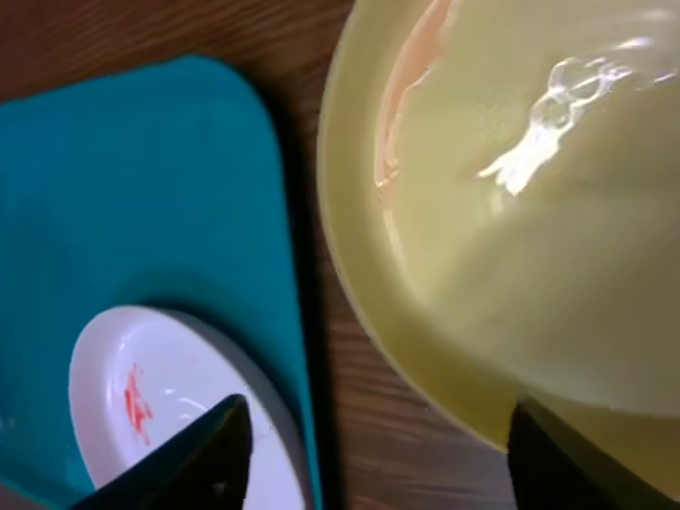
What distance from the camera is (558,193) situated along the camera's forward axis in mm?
145

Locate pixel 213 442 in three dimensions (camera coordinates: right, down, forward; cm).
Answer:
(-2.1, 3.1, 7.7)

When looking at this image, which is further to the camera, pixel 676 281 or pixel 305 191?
pixel 305 191

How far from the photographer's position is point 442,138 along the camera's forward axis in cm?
16.1

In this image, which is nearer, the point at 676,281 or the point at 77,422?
the point at 676,281

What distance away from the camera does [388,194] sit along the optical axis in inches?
6.88

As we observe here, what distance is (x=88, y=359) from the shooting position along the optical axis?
304mm

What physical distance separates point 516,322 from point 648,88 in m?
0.086

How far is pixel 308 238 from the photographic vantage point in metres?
0.207

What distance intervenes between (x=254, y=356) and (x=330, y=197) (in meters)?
0.107

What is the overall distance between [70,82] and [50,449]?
293mm

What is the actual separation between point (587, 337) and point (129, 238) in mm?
241

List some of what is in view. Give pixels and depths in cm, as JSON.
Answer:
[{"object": "white plate", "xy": [157, 412], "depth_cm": 29.2}, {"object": "yellow-green plate", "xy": [609, 213], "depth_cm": 13.9}, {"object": "tray", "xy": [101, 200], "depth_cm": 27.9}]

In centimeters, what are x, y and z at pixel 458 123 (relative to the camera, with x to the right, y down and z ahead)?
(4.2, -4.6, 15.8)

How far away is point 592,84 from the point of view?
0.438 ft

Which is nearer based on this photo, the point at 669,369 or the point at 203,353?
the point at 669,369

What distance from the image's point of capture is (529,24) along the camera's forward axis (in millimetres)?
139

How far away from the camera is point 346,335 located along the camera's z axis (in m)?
0.207
